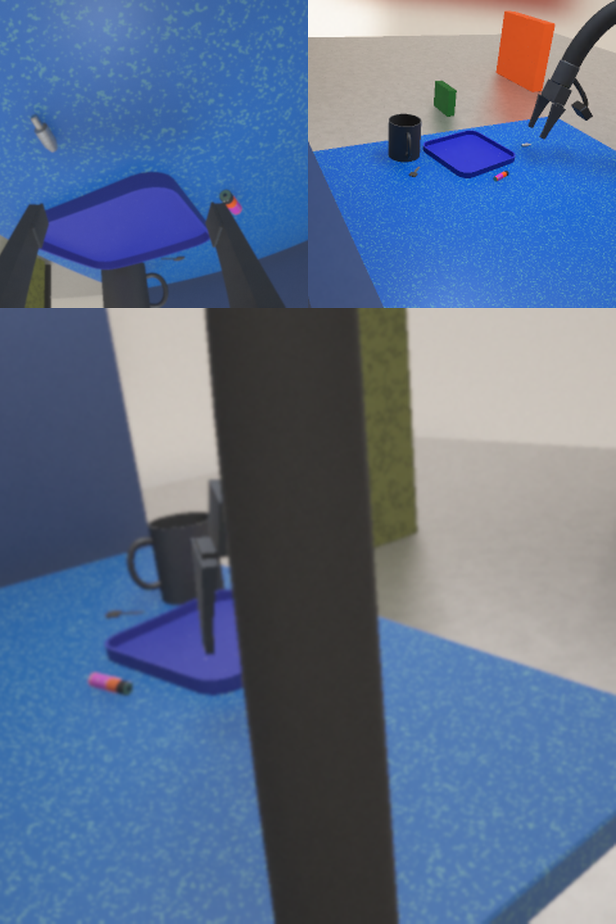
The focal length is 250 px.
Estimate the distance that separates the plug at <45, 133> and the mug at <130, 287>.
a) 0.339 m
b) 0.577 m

a)

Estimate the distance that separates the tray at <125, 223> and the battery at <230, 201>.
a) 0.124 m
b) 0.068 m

a)

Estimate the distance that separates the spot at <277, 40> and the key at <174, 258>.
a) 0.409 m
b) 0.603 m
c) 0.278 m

a)

